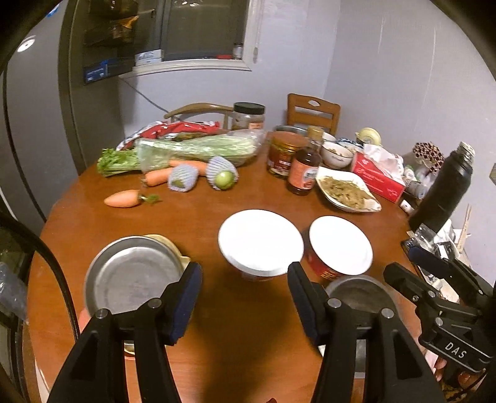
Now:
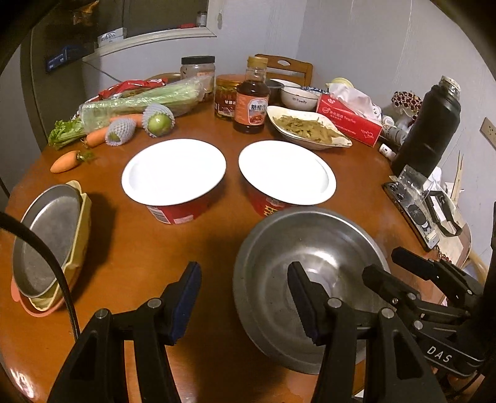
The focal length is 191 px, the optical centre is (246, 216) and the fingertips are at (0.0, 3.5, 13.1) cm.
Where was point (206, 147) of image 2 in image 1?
[283, 222]
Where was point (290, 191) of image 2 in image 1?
[343, 262]
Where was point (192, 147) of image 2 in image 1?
[270, 220]
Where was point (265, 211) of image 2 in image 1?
[322, 274]
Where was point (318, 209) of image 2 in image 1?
[361, 275]
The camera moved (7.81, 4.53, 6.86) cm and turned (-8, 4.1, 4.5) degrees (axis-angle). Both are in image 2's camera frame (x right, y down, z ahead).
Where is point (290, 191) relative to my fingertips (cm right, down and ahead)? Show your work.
Match in image 1: (343, 262)
Lens distortion: too large to triangulate
Depth ≈ 18.0 cm
Right of the camera ≈ 4.3 cm
Down from the camera ≈ -2.5 cm
From the fingertips = (right, down, depth) - fingertips = (4.3, -2.5, 18.0) - (0.0, 3.5, 13.1) = (4.3, -6.0, 4.9) cm
Between the fingers? no
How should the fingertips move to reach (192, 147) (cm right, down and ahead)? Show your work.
Match in image 1: (270, 220)
Lens distortion: too large to triangulate
Depth ≈ 20.8 cm
Right of the camera ≈ -6.3 cm
Down from the camera ≈ -8.2 cm
From the fingertips = (right, down, depth) - fingertips = (-6.3, -8.2, 20.8) - (0.0, 3.5, 13.1) = (-6.3, -11.7, 7.7) cm
Between the fingers? no
